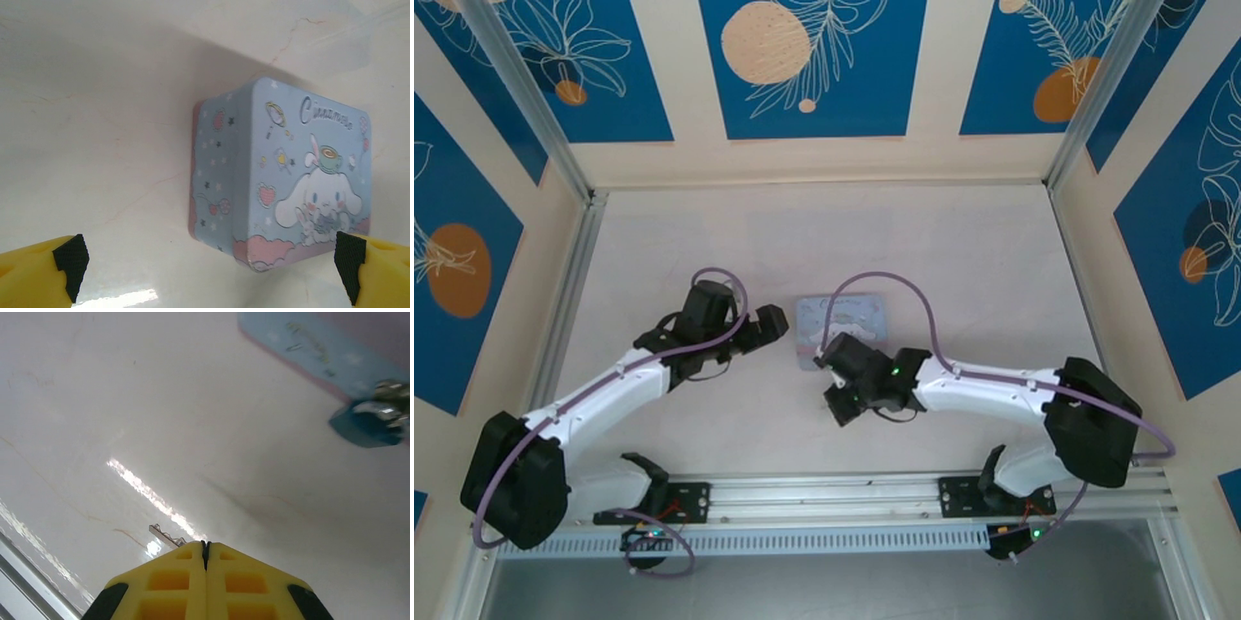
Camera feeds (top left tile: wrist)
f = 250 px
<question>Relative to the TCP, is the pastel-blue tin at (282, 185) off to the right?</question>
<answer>Yes.</answer>
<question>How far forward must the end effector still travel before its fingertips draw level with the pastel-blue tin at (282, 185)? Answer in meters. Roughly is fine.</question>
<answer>Approximately 0.08 metres.</answer>
